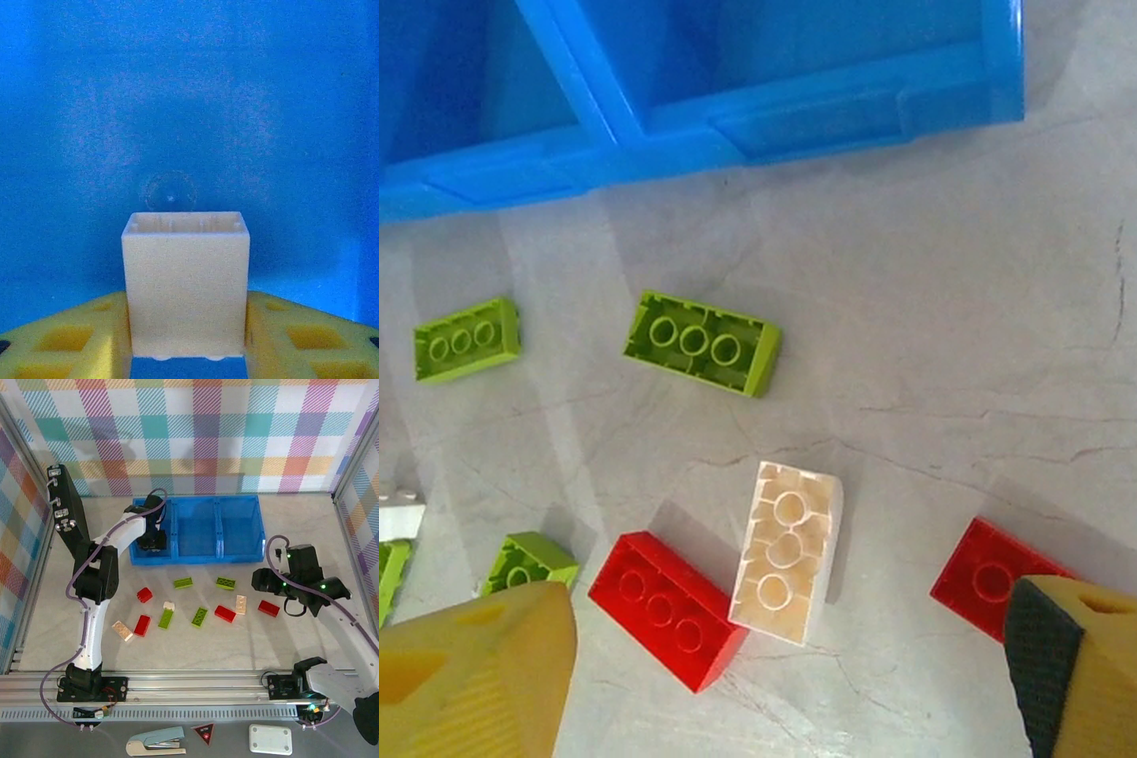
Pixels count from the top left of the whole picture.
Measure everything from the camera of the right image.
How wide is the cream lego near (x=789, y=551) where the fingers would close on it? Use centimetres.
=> About 3.5 cm.
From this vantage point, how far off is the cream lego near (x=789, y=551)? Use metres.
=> Roughly 0.241 m.
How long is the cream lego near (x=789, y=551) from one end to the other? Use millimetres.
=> Roughly 63 mm at its longest.
